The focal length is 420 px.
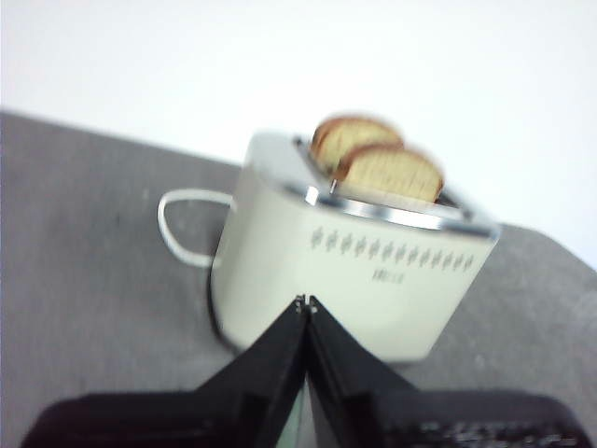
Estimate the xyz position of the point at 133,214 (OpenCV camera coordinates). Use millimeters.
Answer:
(-225, -14, 558)

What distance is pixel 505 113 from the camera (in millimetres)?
915

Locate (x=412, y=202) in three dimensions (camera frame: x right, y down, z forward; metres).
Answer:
(0.097, -0.020, 0.382)

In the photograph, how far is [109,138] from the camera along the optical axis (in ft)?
2.38

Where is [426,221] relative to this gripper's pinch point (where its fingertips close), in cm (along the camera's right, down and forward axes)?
(10.4, -2.9, 23.0)

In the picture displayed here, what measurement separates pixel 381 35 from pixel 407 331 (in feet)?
1.83

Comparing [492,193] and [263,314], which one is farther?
[492,193]

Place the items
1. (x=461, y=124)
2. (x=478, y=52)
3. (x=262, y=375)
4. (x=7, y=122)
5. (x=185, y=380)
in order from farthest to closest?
(x=461, y=124), (x=478, y=52), (x=7, y=122), (x=185, y=380), (x=262, y=375)

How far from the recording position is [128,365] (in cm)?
36.0

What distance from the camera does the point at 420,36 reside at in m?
0.78

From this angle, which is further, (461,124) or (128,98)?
(461,124)

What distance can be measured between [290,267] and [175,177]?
1.320 ft

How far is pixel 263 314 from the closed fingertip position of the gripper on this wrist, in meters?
0.26

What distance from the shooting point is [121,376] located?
0.35 metres

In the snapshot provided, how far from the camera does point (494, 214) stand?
1071mm

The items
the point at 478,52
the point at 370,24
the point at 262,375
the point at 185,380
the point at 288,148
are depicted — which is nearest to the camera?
the point at 262,375

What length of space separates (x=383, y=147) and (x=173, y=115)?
1.555 feet

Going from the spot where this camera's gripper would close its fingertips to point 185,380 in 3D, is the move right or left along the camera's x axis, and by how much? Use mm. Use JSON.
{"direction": "left", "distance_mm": 104}

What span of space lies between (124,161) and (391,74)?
0.50m

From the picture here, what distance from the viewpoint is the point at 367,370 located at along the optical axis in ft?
0.28

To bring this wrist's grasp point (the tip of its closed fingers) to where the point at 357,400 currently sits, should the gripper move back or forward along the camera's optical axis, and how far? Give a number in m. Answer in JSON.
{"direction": "back", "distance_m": 0.068}

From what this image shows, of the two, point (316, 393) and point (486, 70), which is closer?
point (316, 393)

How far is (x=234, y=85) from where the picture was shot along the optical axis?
0.75m

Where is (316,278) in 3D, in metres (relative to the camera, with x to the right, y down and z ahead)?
(0.010, 0.047, 0.364)

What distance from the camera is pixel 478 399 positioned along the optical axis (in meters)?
0.06

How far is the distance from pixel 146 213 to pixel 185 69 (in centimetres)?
28.4

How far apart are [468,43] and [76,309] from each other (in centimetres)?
78.6
